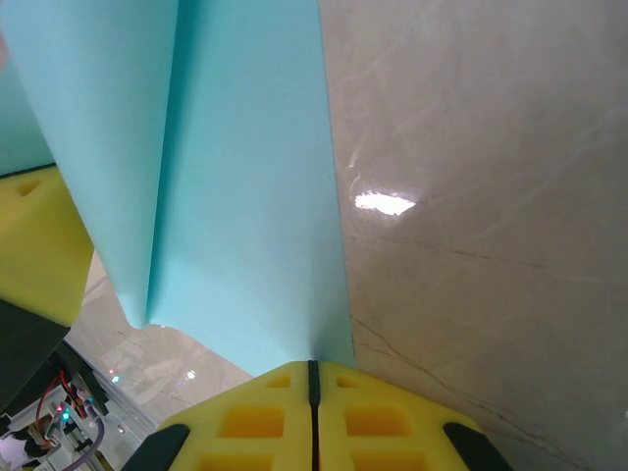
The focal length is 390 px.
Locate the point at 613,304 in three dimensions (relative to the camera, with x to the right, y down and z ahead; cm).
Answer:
(3.5, 0.8, 4.4)

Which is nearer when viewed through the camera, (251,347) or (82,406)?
(251,347)

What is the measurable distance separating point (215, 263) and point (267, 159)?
0.04 metres

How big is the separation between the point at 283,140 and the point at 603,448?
6.6cm

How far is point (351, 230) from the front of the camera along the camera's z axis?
0.07m

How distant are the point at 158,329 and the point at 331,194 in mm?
124

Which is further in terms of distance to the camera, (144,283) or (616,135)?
(144,283)

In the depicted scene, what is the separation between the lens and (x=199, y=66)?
68mm

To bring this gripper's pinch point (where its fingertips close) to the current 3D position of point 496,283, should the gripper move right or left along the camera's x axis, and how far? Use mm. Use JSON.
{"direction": "right", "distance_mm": 24}

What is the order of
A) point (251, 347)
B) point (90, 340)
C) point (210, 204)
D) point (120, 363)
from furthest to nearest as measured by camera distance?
point (90, 340), point (120, 363), point (251, 347), point (210, 204)

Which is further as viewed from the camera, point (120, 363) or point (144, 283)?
point (120, 363)

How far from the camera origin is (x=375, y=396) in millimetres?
72

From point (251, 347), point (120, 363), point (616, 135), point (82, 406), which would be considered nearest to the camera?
point (616, 135)

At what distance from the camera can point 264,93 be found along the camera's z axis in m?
0.06

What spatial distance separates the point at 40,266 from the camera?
9.1cm

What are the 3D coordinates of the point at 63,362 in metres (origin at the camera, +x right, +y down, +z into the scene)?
(-0.248, 0.126, 0.384)

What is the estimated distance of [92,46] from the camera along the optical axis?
2.49 inches

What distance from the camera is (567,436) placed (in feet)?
0.19

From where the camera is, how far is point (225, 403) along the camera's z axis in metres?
0.07

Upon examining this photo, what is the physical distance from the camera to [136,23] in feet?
0.20

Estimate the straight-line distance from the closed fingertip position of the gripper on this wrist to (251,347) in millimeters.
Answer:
25

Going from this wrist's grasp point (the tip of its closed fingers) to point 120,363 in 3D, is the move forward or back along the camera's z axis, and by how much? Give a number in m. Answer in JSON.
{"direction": "forward", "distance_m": 0.153}

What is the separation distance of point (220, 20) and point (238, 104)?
0.043ft

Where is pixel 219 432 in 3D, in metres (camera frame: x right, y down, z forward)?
(-0.015, 0.032, 0.064)

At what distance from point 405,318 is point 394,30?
1.75 inches

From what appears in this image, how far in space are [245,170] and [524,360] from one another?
0.06 meters

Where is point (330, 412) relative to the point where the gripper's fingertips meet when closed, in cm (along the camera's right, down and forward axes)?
(0.2, -0.4, -2.6)
